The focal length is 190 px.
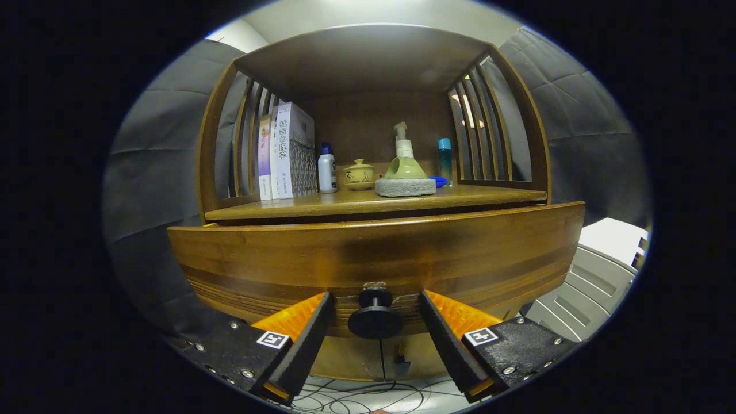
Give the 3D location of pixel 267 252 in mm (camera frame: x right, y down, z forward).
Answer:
(-88, 36, 138)

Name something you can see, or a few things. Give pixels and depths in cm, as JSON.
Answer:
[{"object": "small lidded pot", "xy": [359, 175], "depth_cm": 42.0}, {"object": "white bottle", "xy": [327, 169], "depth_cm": 41.6}, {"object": "pump bottle", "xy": [403, 146], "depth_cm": 44.6}, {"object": "bench", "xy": [368, 200], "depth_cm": 20.2}, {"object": "blue bottle", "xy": [445, 161], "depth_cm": 43.7}, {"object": "grey stone block", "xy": [405, 187], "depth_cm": 22.4}]

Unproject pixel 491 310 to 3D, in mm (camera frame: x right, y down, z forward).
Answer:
(126, 118, 146)

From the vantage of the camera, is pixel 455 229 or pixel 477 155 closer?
pixel 455 229

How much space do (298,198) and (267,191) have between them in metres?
0.10

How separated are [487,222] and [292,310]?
166 millimetres

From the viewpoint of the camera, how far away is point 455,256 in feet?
0.45

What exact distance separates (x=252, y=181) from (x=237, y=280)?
0.30 m

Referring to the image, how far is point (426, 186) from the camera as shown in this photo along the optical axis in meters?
0.23

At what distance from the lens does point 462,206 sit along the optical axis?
0.628ft

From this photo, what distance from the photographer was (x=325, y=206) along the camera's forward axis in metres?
0.20

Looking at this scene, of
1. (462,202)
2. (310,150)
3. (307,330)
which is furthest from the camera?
(310,150)

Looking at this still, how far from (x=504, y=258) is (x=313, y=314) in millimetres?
166

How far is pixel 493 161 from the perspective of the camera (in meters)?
0.33

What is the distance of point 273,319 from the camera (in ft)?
0.30

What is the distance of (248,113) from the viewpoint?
29.8 centimetres

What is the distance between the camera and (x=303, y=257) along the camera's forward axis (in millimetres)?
138

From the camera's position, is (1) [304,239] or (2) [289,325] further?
(1) [304,239]
